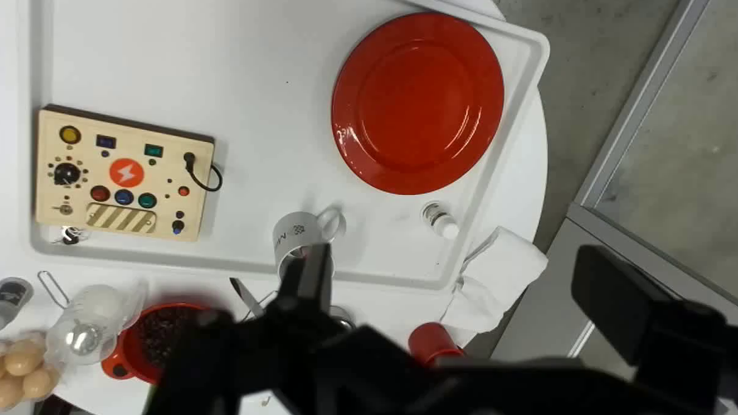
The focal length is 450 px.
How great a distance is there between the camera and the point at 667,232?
1951 millimetres

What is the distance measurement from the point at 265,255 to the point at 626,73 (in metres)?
1.56

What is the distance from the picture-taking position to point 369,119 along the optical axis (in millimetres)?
631

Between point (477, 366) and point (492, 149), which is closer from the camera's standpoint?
point (477, 366)

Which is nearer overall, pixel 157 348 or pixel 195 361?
pixel 195 361

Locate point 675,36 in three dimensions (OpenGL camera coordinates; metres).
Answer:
(1.064, 0.595, -1.562)

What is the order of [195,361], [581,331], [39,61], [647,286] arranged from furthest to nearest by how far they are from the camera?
[581,331] > [39,61] > [647,286] > [195,361]

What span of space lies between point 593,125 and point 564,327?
77.9 cm

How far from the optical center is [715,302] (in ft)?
4.08

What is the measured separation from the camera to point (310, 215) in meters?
0.68

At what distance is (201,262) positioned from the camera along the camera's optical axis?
2.161 ft

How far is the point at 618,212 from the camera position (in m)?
1.86

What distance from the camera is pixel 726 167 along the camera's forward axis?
1856mm

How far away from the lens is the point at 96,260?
2.019 ft

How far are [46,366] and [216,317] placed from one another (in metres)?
0.74

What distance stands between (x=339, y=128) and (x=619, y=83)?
1.45m

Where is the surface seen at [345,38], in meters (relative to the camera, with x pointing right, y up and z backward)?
(-0.031, 0.220, -0.581)
